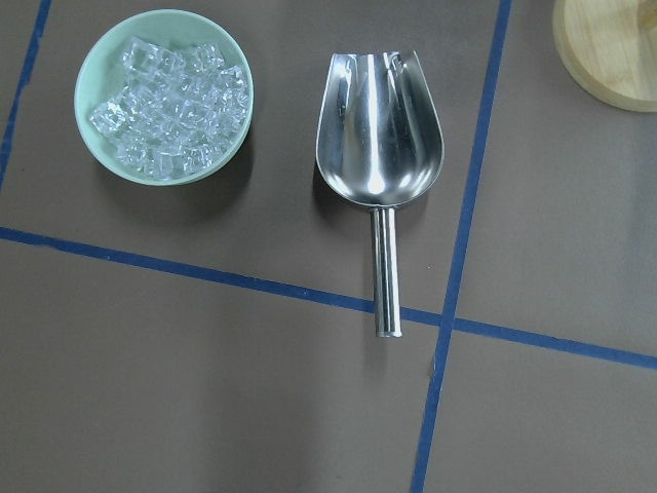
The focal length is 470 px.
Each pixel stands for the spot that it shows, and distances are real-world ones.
> Quick check: how far is the spot at x=373, y=20 from the spot at x=407, y=190?
The direct distance between the spot at x=373, y=20 and the spot at x=407, y=190 works out to 16.3 cm.
> So how far away from us is the spot at x=291, y=186 in this picture?
The z-distance from the camera to the spot at x=291, y=186 is 40.2 cm.
> the depth at the spot at x=156, y=327?
The spot at x=156, y=327 sits 39.5 cm from the camera.
